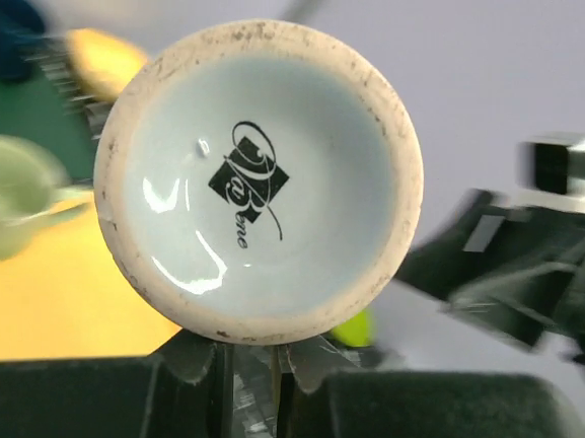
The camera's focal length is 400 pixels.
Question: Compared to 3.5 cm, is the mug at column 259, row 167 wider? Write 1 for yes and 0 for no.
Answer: 1

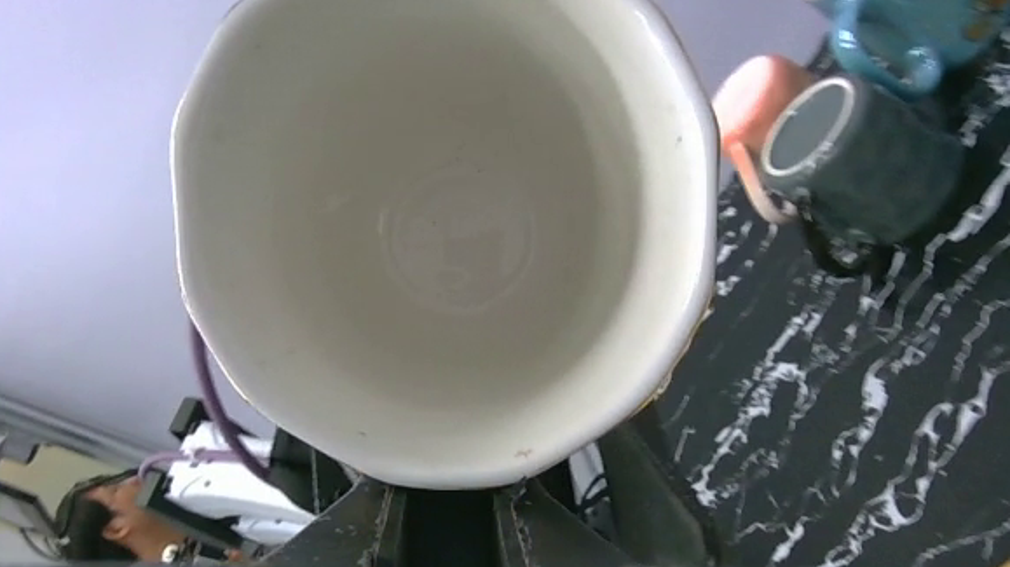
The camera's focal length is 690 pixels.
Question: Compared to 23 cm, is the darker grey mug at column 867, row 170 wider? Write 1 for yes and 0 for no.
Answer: 0

